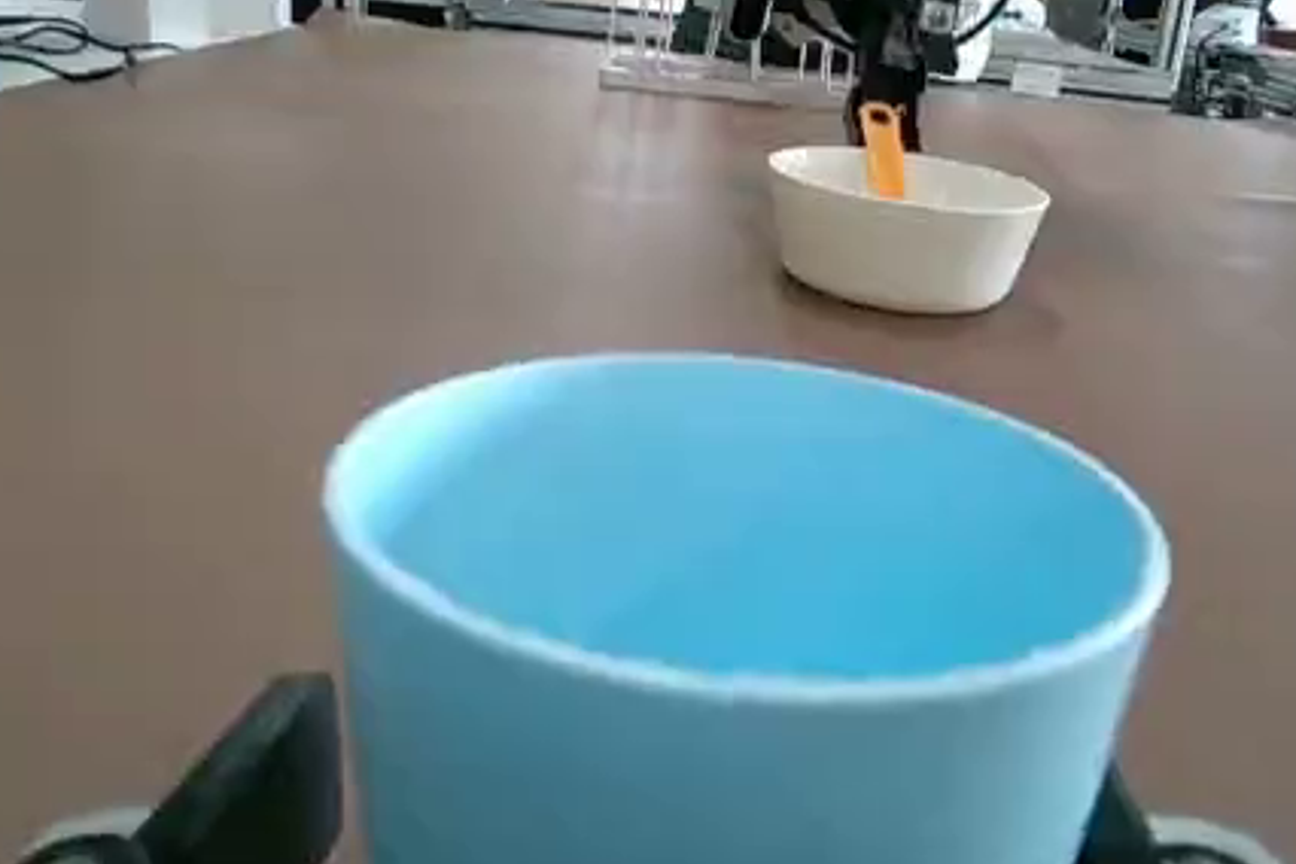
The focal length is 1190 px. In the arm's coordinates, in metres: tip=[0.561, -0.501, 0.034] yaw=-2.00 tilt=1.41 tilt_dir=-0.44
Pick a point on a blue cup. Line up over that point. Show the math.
Blue cup: at (743, 655)
Where the gripper would land: (676, 697)
Offset right in the picture ~ 0.008 m
Offset up in the picture ~ -0.011 m, after correcting for the viewing angle (in raw pixels, the point is above the landing spot)
Picture right, in the arm's axes = (cos(yaw), sin(yaw)) = (cos(-2.00), sin(-2.00)) = (-0.416, -0.909)
Picture up, in the arm's axes = (-sin(yaw), cos(yaw)) = (0.909, -0.416)
Move = offset right * picture right + offset up * picture up = 0.008 * (-0.416, -0.909) + (-0.011) * (0.909, -0.416) = (-0.013, -0.003) m
Target = tip + move = (0.561, -0.501) + (-0.013, -0.003) = (0.548, -0.504) m
Length of the move = sqrt((-0.013)**2 + (-0.003)**2) = 0.013 m
Lined up to begin with (within 0.02 m)? 0.013 < 0.02, so yes
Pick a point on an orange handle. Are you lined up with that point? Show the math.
Orange handle: at (877, 117)
Where the gripper would land: (676, 697)
Offset right in the picture ~ 0.064 m
Offset up in the picture ~ 0.435 m
Picture right, in the arm's axes = (cos(yaw), sin(yaw)) = (cos(-2.00), sin(-2.00)) = (-0.416, -0.909)
Picture up, in the arm's axes = (-sin(yaw), cos(yaw)) = (0.909, -0.416)
Move = offset right * picture right + offset up * picture up = 0.064 * (-0.416, -0.909) + 0.435 * (0.909, -0.416) = (0.369, -0.239) m
Target = tip + move = (0.561, -0.501) + (0.369, -0.239) = (0.930, -0.740) m
Length of the move = sqrt(0.369**2 + (-0.239)**2) = 0.440 m
Lined up (within 0.02 m)? 0.440 >= 0.02, so no
